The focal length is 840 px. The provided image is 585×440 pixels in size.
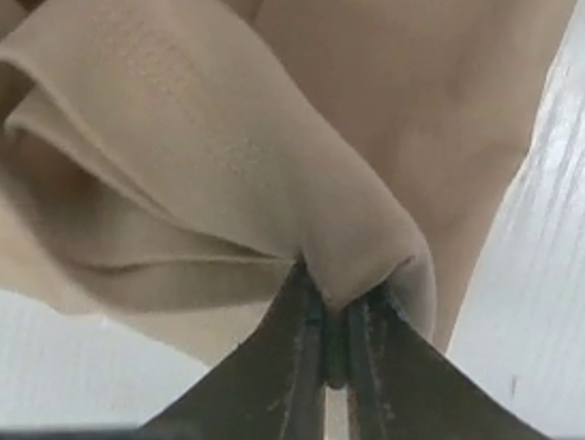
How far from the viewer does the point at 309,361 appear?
10.2 centimetres

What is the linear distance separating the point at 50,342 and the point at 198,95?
0.167 m

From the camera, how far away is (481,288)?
27.4cm

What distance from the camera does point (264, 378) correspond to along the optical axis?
0.311 ft

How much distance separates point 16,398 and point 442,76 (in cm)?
18.7

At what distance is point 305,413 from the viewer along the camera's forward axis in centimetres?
8.9

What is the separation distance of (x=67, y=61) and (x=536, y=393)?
19.0 cm

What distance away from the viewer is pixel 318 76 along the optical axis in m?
0.255

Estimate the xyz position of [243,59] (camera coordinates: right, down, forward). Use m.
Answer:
(-0.009, -0.030, 0.156)

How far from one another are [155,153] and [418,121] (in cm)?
10.7

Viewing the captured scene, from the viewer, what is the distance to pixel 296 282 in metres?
0.133

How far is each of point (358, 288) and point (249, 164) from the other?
4.0cm

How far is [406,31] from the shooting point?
249mm

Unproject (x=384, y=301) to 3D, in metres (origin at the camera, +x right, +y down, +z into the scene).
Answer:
(0.014, 0.012, 0.123)

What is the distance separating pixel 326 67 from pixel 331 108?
0.041 feet

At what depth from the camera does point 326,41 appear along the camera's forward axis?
252 mm

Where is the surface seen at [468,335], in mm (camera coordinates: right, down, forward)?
(58, 38, 277)

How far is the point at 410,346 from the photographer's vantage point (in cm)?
10.4
